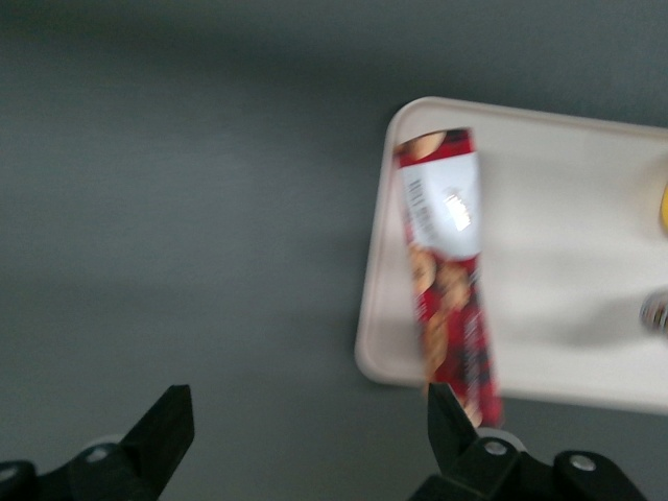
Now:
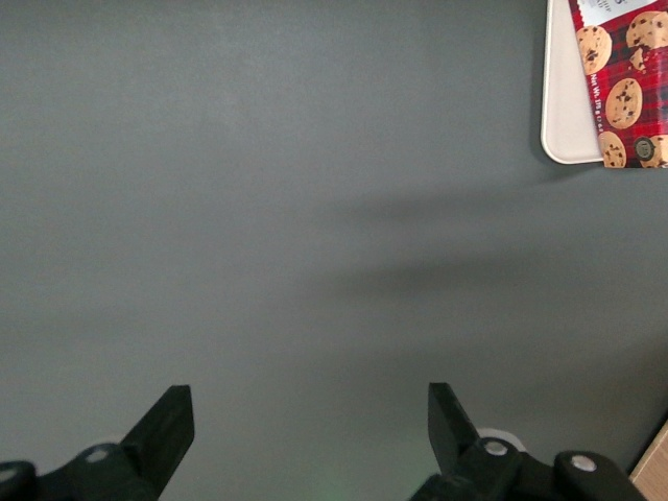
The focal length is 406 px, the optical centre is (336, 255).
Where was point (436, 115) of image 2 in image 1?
[247, 295]
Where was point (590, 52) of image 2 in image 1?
[418, 269]
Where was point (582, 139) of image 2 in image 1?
[406, 354]
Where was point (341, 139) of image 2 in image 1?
[136, 297]
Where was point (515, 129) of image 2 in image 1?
[333, 328]
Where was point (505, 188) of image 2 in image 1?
[317, 388]
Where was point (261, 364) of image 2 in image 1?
out of view
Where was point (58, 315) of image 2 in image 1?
out of view
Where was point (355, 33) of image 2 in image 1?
[166, 192]
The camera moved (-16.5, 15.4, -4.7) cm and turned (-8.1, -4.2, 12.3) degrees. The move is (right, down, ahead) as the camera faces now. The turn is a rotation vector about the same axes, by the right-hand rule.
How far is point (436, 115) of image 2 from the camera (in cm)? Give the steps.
In image 1: (247, 295)
Lens distortion: small
With the camera's turn undone = (247, 295) rotated by (8.1, 4.2, -12.3) degrees = (282, 252)
Shift in x = 282 - 436 = -154 px
Pixels from centre = 282 - 336 = -54 px
Depth = (focal length * move right - pixels from centre * move ahead) / shift = (406 * (-16.5) - (-54) * (-4.7)) / (-154) = (-6699 - 253.8) / (-154) = -6952.8 / (-154) = 45.1 cm
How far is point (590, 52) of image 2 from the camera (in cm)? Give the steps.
In image 1: (418, 269)
Lens distortion: small
With the camera's turn undone = (418, 269) rotated by (8.1, 4.2, -12.3) degrees = (445, 190)
Shift in x = 445 - 590 = -145 px
Pixels from centre = 445 - 336 = 109 px
Depth = (focal length * move right - pixels from centre * move ahead) / shift = (406 * (-16.5) - 109 * (-4.7)) / (-145) = (-6699 - (-512.3)) / (-145) = -6186.7 / (-145) = 42.7 cm
